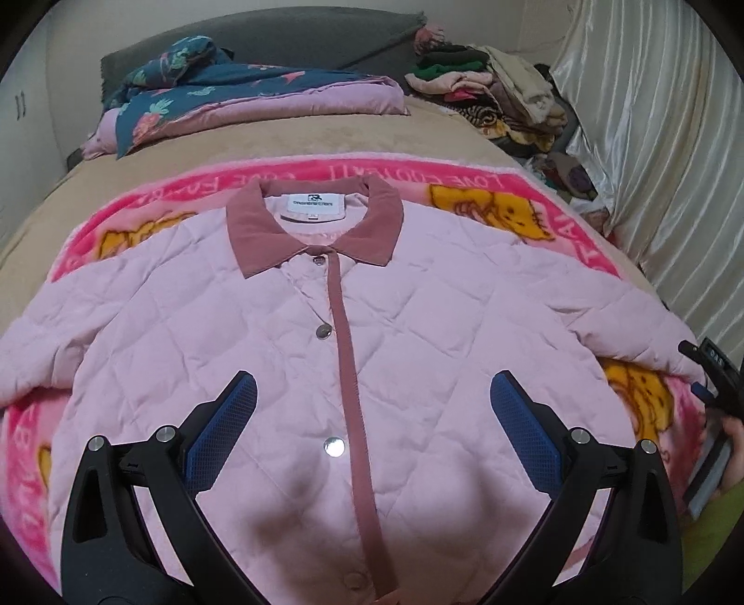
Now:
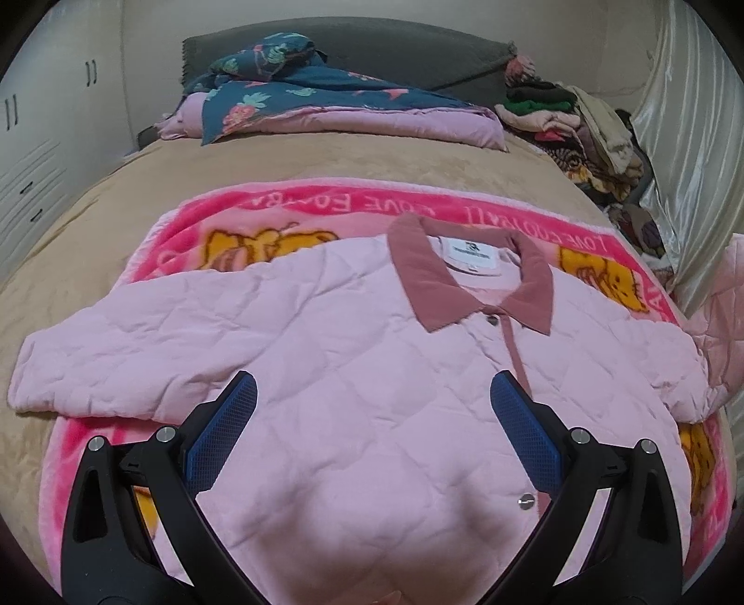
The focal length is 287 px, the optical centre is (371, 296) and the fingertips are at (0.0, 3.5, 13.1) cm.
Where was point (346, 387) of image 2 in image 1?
[169, 334]
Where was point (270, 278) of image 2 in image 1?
[133, 258]
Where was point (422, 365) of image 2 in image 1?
[234, 307]
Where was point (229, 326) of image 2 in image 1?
[99, 302]
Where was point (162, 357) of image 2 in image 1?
[56, 335]
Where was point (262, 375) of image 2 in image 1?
[110, 333]
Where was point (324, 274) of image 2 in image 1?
[170, 245]
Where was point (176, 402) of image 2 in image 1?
[62, 366]
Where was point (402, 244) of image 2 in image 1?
[237, 206]
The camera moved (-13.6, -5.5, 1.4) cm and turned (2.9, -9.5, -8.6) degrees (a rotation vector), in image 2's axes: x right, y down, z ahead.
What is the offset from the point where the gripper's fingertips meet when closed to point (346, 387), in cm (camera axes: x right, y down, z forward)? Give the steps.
In image 1: (169, 334)
Lens distortion: too large to triangulate
Depth by eye: about 23.1 cm
Right of the camera: about -2.0 cm
Down from the camera: about 7.7 cm
From the fingertips = (right, down, depth) - fingertips = (-2.0, 7.7, 23.1) - (0.0, 3.5, 13.1) = (-2.0, 4.2, 10.0) cm
Between the fingers? no
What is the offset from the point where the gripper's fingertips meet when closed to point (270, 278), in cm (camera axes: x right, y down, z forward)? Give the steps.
In image 1: (133, 258)
Lens distortion: too large to triangulate
Depth by eye: about 30.7 cm
Right of the camera: about -11.3 cm
Down from the camera: about -2.0 cm
From the fingertips = (right, down, depth) - fingertips = (-11.3, -2.0, 30.7) - (0.0, 3.5, 13.1) = (-11.3, -5.5, 17.6) cm
Between the fingers? no
